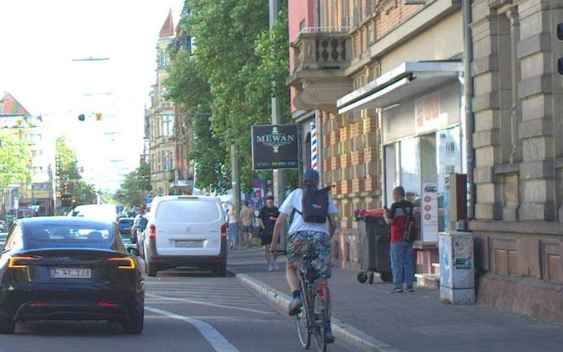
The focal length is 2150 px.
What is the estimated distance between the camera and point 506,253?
99.6ft

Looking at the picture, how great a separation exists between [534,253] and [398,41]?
13.1 metres

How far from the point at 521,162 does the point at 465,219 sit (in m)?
2.44

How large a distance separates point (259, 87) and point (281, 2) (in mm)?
2878

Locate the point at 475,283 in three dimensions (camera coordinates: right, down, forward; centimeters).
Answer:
(274, 150, 3059)

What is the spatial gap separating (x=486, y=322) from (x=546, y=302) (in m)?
1.82

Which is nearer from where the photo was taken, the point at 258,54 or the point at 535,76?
the point at 535,76

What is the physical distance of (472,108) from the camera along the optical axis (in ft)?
110

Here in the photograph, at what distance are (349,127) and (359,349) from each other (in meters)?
32.1

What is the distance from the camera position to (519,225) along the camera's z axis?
29.2 meters

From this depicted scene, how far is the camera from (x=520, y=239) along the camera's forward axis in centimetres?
2957

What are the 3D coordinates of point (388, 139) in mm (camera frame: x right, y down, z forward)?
(2213, -763, 45015)

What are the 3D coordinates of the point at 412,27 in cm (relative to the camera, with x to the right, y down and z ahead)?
(237, -266, 3926)

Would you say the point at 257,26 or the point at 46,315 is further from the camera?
the point at 257,26

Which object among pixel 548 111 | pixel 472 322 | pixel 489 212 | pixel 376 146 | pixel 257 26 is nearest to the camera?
pixel 472 322

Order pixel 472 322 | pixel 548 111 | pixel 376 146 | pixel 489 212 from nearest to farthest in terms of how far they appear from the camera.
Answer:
pixel 472 322 < pixel 548 111 < pixel 489 212 < pixel 376 146

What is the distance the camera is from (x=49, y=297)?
25257 mm

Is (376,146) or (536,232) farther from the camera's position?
(376,146)

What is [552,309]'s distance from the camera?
26.5 meters

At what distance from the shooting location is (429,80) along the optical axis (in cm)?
3433

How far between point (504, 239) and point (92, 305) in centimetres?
747

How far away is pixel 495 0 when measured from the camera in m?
31.6

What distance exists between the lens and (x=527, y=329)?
77.7 feet
